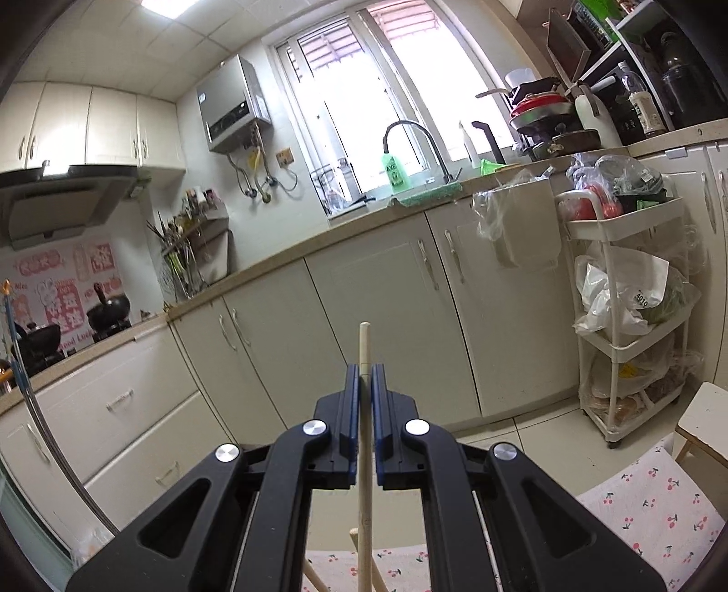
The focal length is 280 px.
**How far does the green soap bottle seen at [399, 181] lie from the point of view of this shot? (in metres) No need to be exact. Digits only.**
1.22

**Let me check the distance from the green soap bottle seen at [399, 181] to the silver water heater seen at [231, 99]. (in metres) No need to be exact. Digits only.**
1.03

